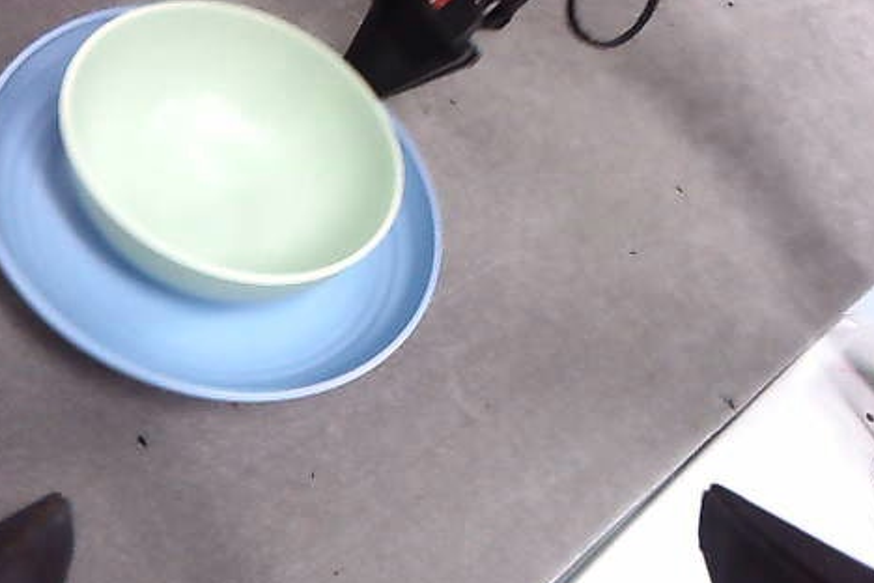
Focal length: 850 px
If the photo were mistakenly rotated 180 degrees and then flipped left-to-right, which side of centre would the plate at pixel 303,344 be on, right or left? Left.
Would cropping away the right half of the photo leave the bowl at pixel 236,159 in it? Yes.
